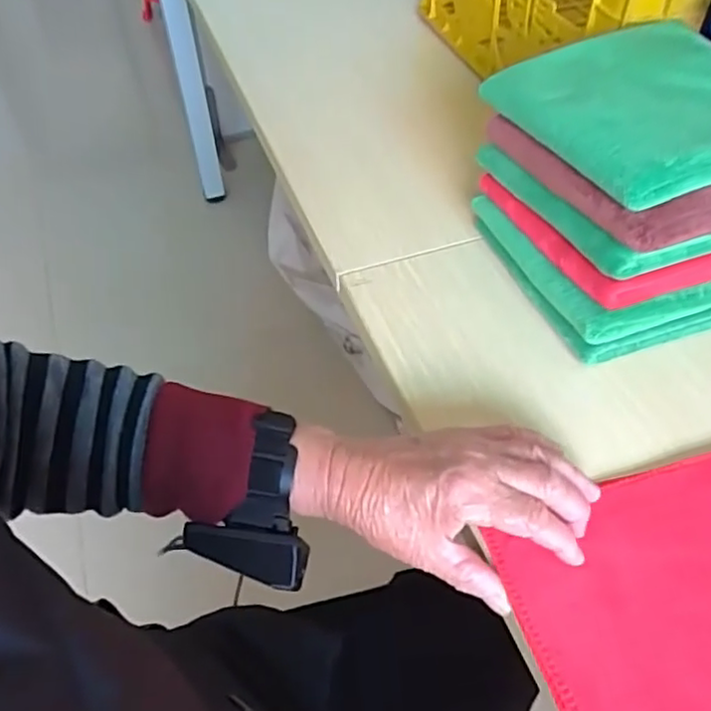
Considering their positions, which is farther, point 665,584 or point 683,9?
point 683,9

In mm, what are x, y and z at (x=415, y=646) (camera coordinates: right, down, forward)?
(51, 247, 558)

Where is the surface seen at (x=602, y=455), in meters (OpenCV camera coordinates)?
(0.158, 0.064, 0.414)

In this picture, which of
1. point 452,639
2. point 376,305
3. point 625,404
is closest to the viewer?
point 625,404

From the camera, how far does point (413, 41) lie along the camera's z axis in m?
1.171

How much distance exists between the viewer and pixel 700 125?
1.269 feet

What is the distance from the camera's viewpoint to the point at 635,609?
1.142 ft

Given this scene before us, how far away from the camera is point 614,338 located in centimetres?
44.6

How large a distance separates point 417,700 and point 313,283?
0.982 metres

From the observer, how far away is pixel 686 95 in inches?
16.24

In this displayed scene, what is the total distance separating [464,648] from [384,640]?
0.076m

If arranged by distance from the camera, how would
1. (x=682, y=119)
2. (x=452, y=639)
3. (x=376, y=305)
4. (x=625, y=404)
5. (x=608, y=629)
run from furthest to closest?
(x=452, y=639) > (x=376, y=305) > (x=625, y=404) > (x=682, y=119) > (x=608, y=629)

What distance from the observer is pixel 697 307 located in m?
0.458

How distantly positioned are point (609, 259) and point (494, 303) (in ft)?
0.336

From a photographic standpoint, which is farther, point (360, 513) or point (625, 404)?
point (625, 404)

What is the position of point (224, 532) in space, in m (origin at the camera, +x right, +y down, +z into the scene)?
(-0.074, 0.101, 0.377)

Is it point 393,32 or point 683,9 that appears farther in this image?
point 393,32

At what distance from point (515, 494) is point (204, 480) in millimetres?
176

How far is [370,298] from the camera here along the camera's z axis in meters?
0.514

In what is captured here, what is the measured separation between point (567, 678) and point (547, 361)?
21.0cm

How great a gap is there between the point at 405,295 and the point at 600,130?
18.5 cm

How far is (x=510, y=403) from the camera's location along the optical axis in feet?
1.430

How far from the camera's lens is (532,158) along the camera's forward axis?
448 mm
